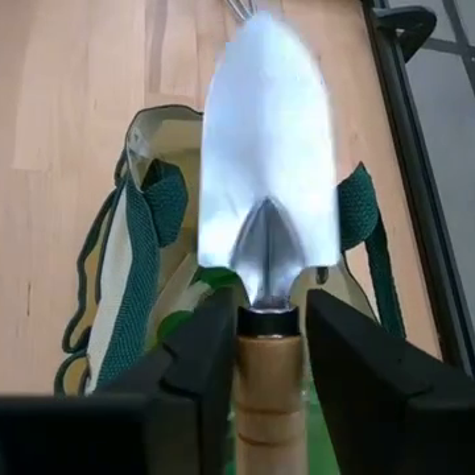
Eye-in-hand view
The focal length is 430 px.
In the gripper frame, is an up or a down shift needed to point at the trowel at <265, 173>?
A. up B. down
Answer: A.
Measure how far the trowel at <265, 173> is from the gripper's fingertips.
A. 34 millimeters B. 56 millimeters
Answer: A.
